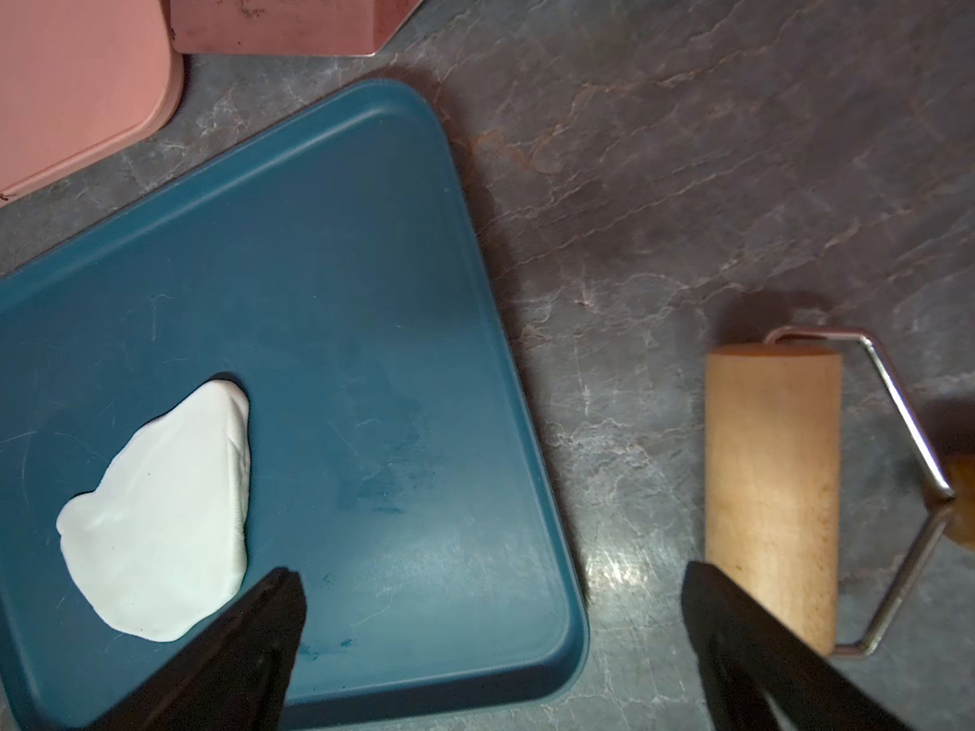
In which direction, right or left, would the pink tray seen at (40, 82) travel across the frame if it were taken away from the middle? Left
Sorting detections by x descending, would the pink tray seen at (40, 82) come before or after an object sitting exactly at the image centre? After
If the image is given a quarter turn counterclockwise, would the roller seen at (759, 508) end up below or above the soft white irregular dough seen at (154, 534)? Above
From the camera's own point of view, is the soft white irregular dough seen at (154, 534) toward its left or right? Left
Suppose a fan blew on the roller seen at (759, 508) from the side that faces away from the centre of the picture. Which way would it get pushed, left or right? Left
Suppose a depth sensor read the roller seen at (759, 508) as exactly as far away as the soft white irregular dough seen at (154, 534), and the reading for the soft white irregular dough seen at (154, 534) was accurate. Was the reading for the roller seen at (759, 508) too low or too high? Too high
